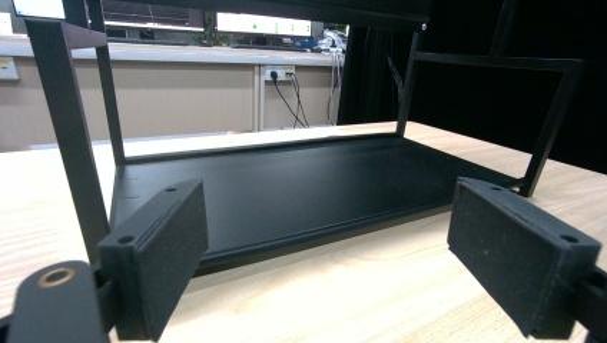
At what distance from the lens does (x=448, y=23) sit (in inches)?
43.08

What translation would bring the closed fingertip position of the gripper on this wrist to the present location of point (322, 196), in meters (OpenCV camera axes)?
(0.010, 0.018, 0.205)

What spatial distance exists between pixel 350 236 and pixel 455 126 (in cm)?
100.0

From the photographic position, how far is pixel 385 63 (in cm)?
130.0

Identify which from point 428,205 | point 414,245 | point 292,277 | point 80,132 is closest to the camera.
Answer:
point 80,132

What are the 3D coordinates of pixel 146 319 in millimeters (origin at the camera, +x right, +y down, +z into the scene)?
(-34, 32, 67)

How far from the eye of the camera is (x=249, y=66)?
149.5cm

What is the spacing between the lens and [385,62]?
4.250 ft

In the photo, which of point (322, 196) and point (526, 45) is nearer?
point (322, 196)

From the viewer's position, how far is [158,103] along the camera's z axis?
1360 mm

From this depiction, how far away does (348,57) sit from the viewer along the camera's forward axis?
4.374 ft

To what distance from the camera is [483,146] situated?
24.71 inches

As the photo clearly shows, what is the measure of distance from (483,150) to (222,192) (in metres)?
0.515

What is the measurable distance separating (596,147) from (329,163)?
0.801 metres

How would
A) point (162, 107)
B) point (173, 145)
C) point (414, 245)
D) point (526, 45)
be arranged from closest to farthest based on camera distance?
point (414, 245) < point (173, 145) < point (526, 45) < point (162, 107)

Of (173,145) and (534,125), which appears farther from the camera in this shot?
(534,125)

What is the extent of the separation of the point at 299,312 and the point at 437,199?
0.693 ft

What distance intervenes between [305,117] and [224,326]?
1657 mm

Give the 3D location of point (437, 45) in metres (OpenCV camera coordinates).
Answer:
(0.494, -0.469, 1.141)

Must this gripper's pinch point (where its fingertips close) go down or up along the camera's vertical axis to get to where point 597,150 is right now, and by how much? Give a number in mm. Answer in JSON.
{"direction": "up", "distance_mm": 61}

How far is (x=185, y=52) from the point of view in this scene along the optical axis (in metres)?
1.323

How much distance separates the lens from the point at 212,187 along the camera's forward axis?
321mm

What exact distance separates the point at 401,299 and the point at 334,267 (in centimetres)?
5.1

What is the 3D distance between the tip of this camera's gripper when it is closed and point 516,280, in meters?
0.061

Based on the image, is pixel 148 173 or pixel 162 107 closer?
pixel 148 173

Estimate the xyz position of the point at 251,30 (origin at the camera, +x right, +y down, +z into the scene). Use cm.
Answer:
(-28.4, -77.2, 169.3)

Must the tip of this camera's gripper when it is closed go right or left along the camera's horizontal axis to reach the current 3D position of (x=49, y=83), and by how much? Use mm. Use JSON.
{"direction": "left", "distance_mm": 93}
